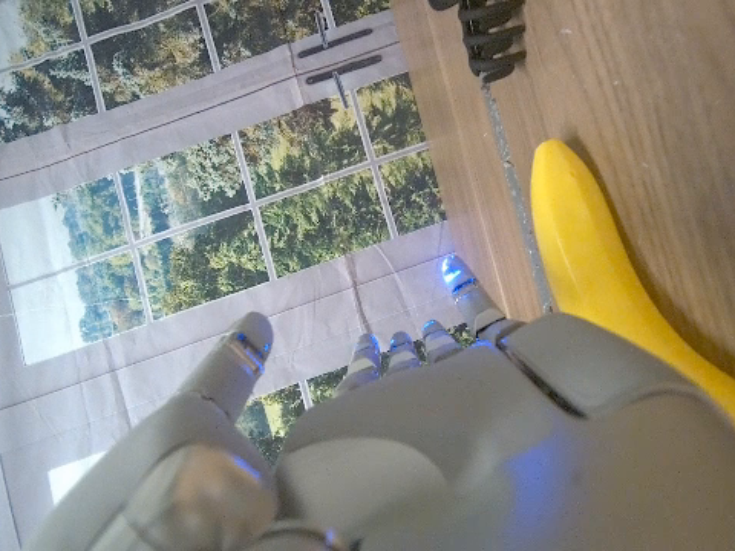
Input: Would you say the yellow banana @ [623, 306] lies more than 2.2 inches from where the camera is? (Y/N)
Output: Y
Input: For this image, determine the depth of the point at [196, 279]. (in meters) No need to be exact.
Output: 0.55 meters
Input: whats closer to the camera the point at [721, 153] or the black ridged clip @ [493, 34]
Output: The point at [721, 153]
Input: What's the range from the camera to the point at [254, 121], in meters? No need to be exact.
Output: 0.56 meters
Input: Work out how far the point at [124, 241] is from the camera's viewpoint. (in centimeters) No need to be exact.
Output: 56 centimeters
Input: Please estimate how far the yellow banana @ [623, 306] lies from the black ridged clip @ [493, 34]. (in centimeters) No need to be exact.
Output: 16 centimeters
